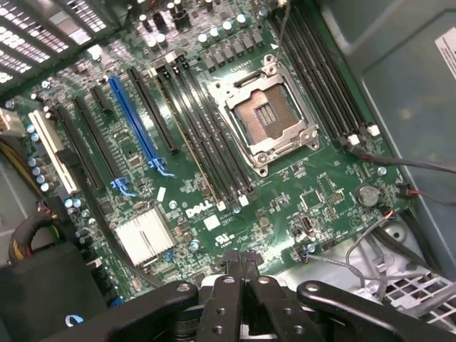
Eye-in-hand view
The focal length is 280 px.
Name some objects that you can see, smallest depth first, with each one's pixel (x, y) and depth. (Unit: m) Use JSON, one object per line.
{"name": "gray metal computer case", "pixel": [400, 53], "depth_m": 0.206}
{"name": "black cable", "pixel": [21, 239], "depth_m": 0.213}
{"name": "black cable", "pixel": [382, 160], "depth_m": 0.227}
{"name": "black cable", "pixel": [434, 199], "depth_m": 0.244}
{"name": "black cable", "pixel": [17, 160], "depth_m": 0.268}
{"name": "silver heatsink", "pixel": [144, 237], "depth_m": 0.270}
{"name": "black cable", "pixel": [380, 293], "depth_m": 0.271}
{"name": "green motherboard", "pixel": [210, 125], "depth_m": 0.275}
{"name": "black cable", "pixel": [380, 234], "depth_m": 0.284}
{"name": "black cable", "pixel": [407, 216], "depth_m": 0.286}

